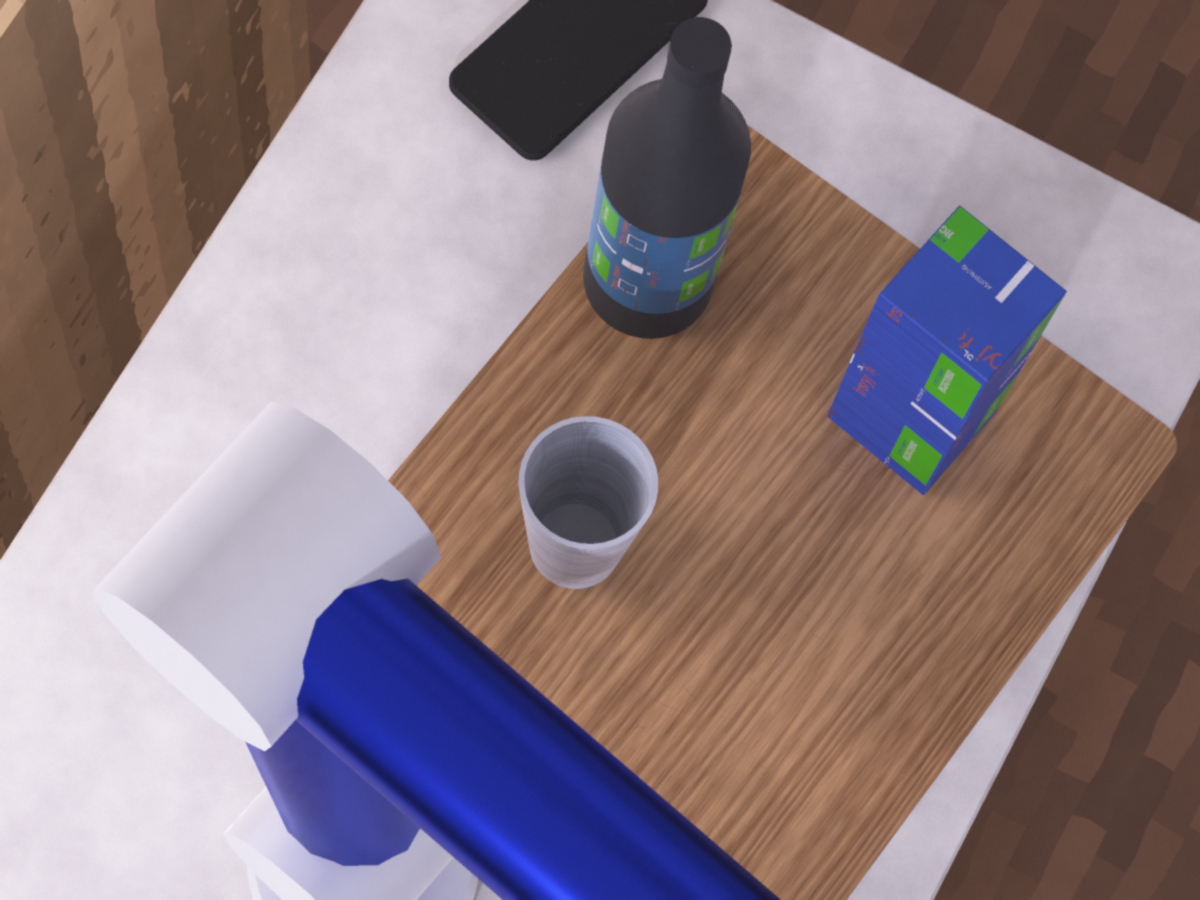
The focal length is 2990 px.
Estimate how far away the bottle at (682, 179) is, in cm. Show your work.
Physical size: about 7.3 cm
Edges: (602, 160), (739, 194)
Apparent size = sqrt((739 - 602)^2 + (194 - 160)^2) = 141 px
Depth = focal length * physical size / apparent size = 2990 * 7.3 / 141 = 154.8 cm
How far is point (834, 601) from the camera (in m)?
1.678
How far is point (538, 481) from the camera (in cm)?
162.1
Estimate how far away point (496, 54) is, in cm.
176.3
